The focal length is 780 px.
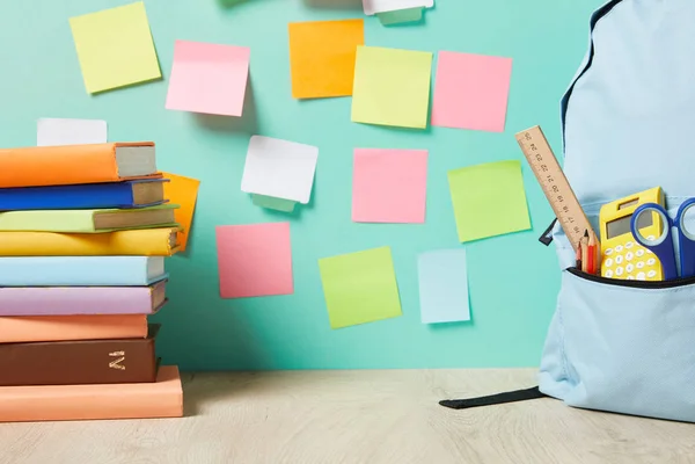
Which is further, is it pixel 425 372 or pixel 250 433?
pixel 425 372

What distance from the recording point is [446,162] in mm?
1083

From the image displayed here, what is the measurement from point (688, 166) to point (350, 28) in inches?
18.4

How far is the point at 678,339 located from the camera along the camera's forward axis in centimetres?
82

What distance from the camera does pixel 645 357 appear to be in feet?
2.74

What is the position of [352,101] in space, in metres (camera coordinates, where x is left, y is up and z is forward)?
(-0.01, 0.18, 1.07)

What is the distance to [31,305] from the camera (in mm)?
874

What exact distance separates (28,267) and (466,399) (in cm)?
53

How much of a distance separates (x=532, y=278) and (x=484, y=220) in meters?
0.11

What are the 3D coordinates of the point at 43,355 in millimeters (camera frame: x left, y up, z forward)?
(343, -139, 882)

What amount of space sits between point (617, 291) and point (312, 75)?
49 cm

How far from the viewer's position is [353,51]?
3.50 ft

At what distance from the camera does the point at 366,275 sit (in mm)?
1091

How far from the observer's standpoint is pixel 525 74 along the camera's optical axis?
1.07 metres

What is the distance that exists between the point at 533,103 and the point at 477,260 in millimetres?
230

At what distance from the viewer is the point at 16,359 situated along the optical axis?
0.88 m

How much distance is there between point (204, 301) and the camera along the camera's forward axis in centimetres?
109

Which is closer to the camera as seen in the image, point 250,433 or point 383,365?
point 250,433

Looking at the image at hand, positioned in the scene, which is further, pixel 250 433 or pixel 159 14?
pixel 159 14

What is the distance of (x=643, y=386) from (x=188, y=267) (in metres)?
0.60

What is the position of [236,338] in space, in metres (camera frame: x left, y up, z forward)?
(0.16, -0.15, 1.10)
